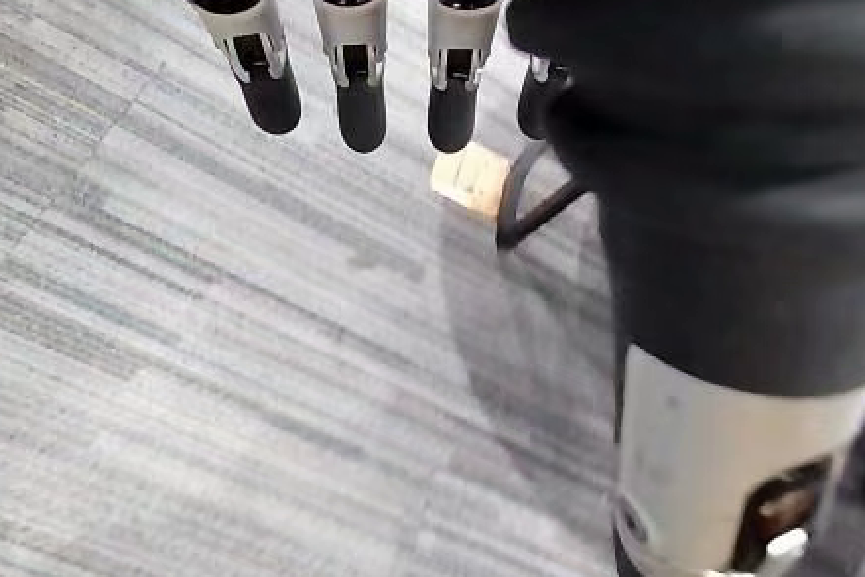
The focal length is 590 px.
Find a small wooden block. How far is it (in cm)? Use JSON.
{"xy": [467, 176], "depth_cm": 76.1}
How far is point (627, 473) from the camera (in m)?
0.120
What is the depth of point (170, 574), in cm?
49.7
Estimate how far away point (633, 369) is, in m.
0.103
